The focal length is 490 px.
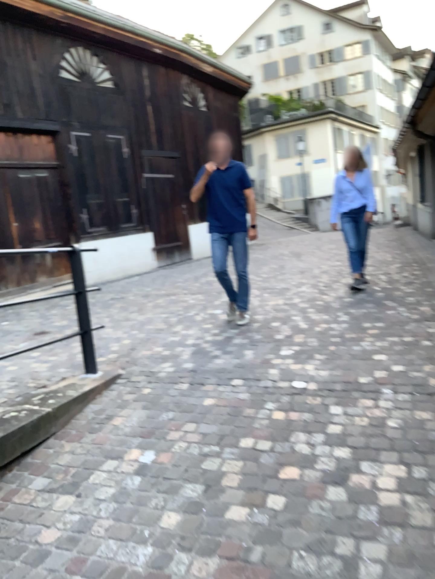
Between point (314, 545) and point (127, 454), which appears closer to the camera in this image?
point (314, 545)

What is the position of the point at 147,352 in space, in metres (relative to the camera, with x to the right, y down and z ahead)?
(-0.59, 0.59, 4.15)

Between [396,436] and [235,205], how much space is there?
275 cm

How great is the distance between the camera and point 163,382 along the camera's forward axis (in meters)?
3.49

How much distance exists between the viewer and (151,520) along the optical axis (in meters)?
2.06

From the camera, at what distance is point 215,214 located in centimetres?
471

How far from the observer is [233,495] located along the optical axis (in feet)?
7.06

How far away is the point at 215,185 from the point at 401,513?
11.1 feet

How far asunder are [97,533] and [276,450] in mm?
933

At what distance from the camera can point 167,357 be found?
13.1 feet

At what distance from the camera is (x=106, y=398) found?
3.34 m

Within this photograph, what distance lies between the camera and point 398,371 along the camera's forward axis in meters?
3.20

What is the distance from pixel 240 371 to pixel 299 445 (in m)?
1.13

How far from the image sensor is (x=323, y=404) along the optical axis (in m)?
2.85

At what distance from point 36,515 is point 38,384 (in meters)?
1.50

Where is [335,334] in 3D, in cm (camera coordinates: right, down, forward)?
(101, 44, 414)

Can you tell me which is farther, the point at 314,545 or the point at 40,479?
the point at 40,479

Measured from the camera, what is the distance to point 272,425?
2.71 m

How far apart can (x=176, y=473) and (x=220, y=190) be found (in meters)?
2.92

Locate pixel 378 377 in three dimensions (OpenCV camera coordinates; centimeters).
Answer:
(104, 61, 312)
